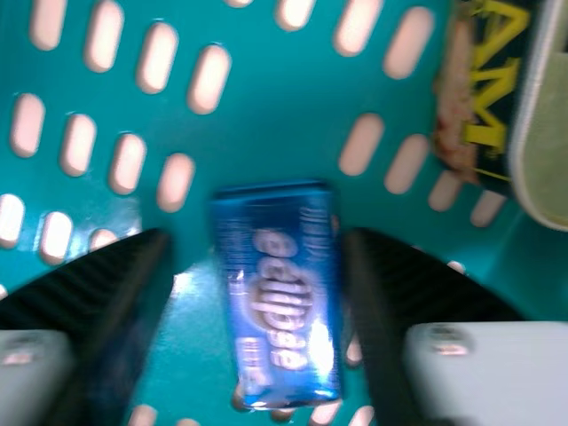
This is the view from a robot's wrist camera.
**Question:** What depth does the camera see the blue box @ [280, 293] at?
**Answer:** 5 in.

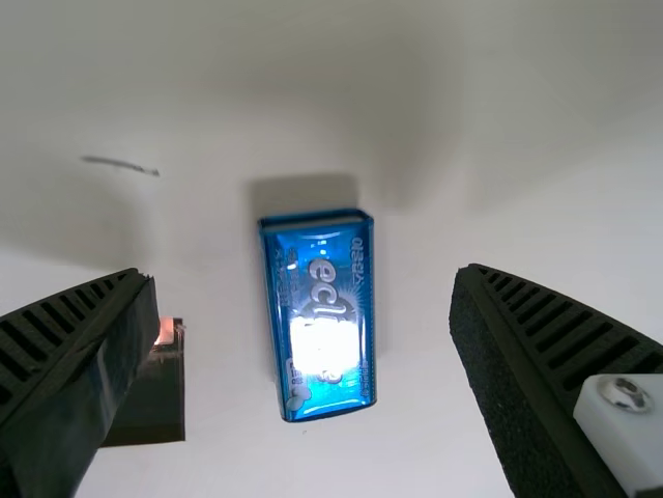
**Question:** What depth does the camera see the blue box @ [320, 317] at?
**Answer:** 6 in.

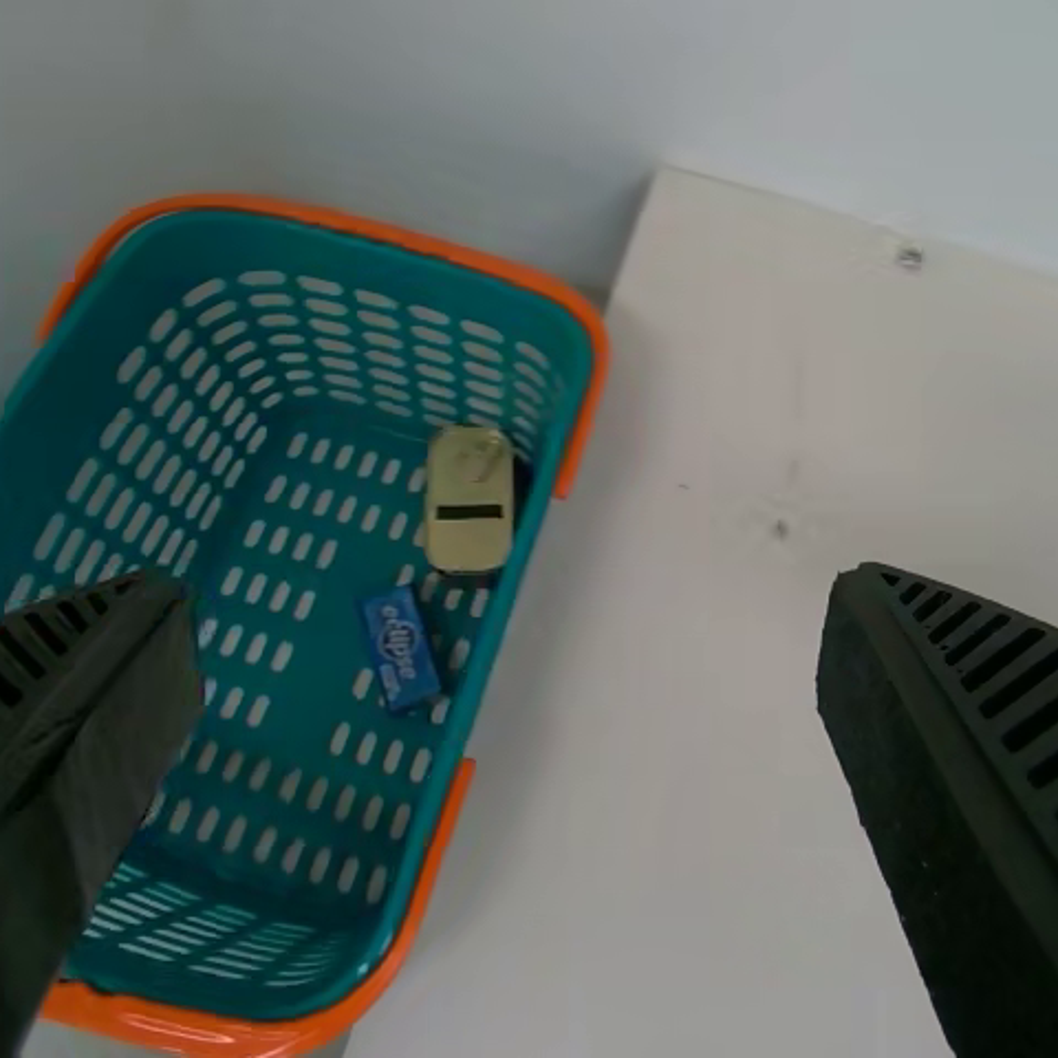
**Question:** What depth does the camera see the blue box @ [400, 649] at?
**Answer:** 22 in.

